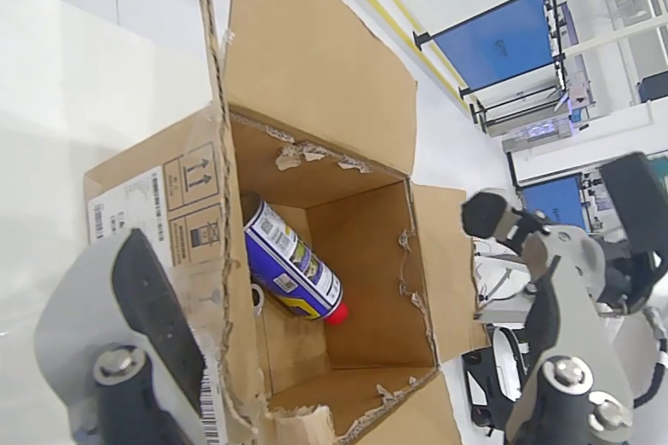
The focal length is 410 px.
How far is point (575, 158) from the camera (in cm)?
512.1
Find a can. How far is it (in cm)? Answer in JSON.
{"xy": [285, 265], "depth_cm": 42.3}
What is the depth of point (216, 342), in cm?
23.7
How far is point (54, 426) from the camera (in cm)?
27.1
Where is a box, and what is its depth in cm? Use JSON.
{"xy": [394, 240], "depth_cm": 50.0}
